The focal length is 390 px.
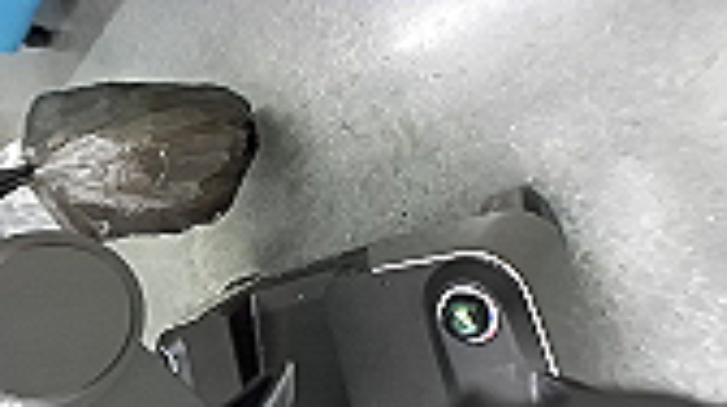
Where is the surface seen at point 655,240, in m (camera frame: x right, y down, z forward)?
(0.373, 0.047, 0.496)

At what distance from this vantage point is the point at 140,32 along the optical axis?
1011 mm

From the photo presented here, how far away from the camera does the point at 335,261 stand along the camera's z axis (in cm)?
53.0

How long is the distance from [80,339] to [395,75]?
21.73 inches

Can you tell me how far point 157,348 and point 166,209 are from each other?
0.232 meters

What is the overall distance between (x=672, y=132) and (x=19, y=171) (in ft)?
3.055

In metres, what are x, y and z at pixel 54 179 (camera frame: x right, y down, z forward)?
(-0.469, -0.036, 0.594)

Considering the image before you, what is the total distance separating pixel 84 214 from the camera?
0.615 meters

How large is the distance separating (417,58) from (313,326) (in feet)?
1.440

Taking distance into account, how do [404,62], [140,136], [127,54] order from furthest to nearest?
1. [127,54]
2. [404,62]
3. [140,136]

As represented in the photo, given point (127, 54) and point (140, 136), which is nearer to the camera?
point (140, 136)

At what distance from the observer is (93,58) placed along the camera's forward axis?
45.72 inches

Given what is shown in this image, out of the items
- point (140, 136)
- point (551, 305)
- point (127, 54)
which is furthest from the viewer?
point (127, 54)

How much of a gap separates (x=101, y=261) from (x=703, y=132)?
2.049 feet

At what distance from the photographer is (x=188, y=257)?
1.051 m

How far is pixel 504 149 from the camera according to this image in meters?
0.577

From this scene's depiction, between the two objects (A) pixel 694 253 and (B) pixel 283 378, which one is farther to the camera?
(A) pixel 694 253

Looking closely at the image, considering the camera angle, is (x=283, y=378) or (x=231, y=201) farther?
(x=231, y=201)

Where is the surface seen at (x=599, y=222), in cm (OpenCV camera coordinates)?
(31.9, 2.6, 52.5)

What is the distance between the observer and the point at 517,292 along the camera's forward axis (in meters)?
0.325

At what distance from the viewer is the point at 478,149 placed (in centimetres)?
59.7

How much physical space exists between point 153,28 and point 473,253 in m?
1.009

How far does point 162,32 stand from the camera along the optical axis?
3.162 feet
